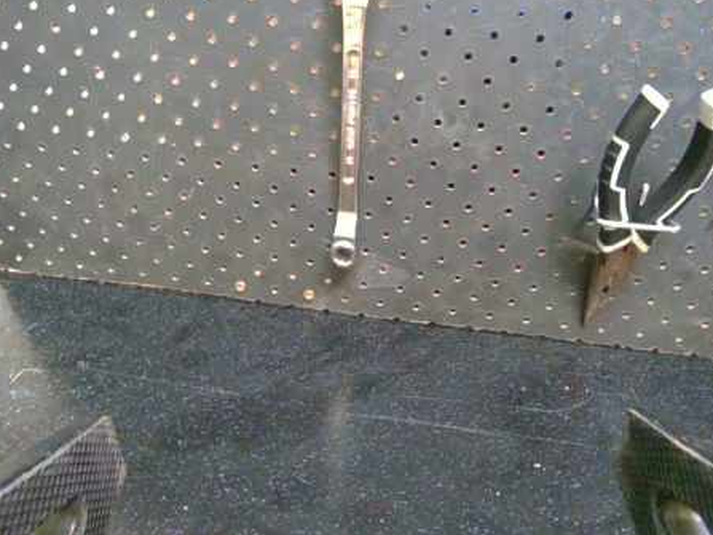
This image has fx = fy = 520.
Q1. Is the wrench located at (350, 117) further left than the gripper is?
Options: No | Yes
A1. Yes

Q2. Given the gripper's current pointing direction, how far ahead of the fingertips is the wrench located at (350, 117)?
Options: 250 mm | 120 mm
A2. 250 mm

